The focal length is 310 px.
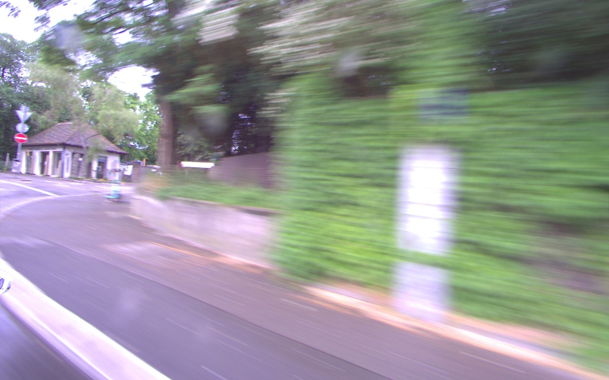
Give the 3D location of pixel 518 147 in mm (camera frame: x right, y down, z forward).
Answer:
(2426, -563, 3571)

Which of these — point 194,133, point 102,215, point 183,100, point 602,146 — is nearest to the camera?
point 602,146

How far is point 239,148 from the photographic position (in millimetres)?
20276

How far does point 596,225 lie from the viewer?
3249 mm

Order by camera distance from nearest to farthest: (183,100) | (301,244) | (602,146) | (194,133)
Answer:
(602,146), (301,244), (183,100), (194,133)

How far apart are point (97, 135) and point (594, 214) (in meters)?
34.4

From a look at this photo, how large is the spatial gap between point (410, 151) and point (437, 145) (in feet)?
1.26

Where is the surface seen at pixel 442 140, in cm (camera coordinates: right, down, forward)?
(161, -66, 369)

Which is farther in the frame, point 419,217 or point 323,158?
point 323,158

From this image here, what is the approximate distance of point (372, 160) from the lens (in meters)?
4.40

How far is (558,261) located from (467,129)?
1.71m

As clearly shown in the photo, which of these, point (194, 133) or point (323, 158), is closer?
point (323, 158)

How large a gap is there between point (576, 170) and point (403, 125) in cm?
189

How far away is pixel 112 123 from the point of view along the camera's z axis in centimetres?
2671

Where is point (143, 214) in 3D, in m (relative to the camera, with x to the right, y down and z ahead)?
(-4.44, 0.43, 8.58)

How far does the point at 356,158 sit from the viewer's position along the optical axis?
454 centimetres

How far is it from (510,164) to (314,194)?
8.08 ft

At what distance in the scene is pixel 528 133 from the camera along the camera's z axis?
3513 mm

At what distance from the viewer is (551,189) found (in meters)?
3.32

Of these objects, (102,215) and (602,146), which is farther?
(102,215)

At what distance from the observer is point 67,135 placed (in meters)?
31.6

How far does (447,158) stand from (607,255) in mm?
1799

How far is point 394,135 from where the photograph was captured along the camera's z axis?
14.0 feet
